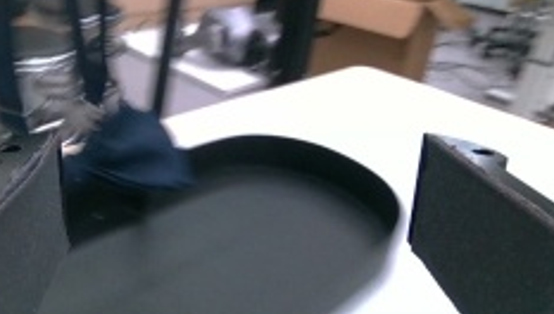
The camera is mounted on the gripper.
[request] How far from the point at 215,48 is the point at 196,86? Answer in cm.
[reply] I'd say 27.5 cm.
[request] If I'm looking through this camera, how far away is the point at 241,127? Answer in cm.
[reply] That's 51.1 cm.
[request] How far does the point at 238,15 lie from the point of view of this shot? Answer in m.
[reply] Maybe 2.515 m.
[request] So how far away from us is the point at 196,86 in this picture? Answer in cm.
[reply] Depth: 235.9 cm.
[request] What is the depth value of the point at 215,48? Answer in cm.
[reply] 252.3 cm or so.
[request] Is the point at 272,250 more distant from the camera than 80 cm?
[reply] no
